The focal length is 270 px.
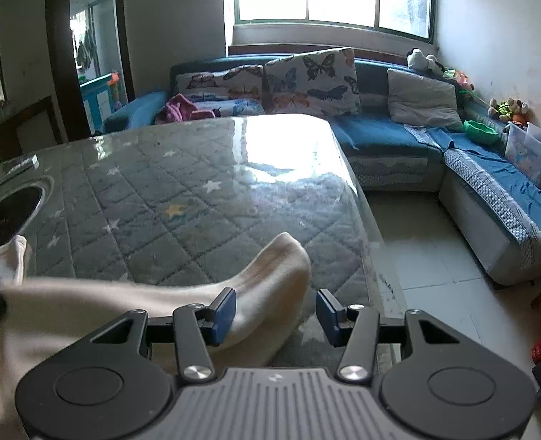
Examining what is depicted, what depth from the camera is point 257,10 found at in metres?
1.920

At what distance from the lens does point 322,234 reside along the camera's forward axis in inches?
9.83

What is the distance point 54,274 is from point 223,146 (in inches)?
12.32

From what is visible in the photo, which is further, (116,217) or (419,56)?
(419,56)

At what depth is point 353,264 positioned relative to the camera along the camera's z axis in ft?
0.713

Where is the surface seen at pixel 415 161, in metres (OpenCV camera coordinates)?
(0.771, -0.319, 1.259)

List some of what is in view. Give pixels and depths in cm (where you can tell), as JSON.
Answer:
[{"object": "table", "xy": [189, 182], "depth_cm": 33.0}, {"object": "blue corner sofa", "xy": [390, 132], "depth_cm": 135.6}, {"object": "bright window", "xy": [329, 3]}]

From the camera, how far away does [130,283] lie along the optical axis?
0.205m

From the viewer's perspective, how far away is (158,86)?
5.584 feet

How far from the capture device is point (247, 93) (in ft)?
5.202

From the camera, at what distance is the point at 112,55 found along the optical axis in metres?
2.755

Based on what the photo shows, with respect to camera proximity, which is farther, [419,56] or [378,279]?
[419,56]

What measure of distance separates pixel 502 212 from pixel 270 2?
8.036 ft

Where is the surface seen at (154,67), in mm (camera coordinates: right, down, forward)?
(-859, -1135, 1613)

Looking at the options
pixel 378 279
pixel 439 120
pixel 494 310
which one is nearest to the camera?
pixel 378 279

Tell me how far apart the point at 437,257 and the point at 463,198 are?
35.8 cm

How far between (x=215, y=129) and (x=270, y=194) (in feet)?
0.840

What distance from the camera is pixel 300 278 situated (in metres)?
0.152
